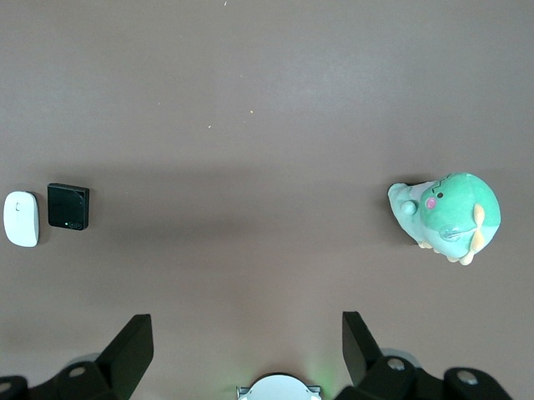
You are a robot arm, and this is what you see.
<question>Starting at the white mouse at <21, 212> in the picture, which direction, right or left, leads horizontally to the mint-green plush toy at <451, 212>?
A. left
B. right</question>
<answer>B.</answer>
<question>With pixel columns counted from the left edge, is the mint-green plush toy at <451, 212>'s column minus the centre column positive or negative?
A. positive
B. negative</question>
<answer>A.</answer>
